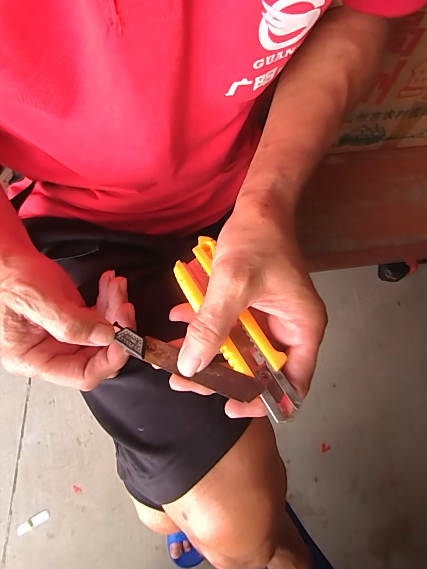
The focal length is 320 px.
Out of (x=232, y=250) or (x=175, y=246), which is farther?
(x=175, y=246)

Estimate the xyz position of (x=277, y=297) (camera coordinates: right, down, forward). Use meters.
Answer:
(0.040, 0.008, 0.200)

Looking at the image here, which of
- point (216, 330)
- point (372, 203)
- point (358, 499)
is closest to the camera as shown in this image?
point (216, 330)

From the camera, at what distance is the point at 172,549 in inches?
26.34

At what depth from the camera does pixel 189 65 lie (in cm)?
22.0

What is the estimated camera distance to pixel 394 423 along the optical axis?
0.801 m

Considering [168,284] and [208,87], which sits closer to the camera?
[208,87]

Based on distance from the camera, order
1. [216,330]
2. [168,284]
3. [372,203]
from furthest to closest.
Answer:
[372,203]
[168,284]
[216,330]

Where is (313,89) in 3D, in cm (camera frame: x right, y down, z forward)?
(8.3, -16.0, 26.2)

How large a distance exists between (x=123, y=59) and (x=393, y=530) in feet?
3.151

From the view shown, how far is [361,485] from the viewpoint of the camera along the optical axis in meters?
0.751

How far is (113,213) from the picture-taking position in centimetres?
36.0

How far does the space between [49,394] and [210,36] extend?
0.847m

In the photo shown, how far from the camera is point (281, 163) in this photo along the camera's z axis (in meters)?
0.225

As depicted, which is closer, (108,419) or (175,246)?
(108,419)

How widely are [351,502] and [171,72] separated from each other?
2.970ft

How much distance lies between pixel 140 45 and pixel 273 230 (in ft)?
0.435

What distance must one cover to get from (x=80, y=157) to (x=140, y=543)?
0.781 m

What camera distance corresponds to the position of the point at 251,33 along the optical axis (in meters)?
0.197

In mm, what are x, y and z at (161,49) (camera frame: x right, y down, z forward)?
(-31, -141, 191)

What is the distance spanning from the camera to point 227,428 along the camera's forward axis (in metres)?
0.222

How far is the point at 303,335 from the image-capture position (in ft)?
0.657

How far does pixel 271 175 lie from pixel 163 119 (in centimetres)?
9.1
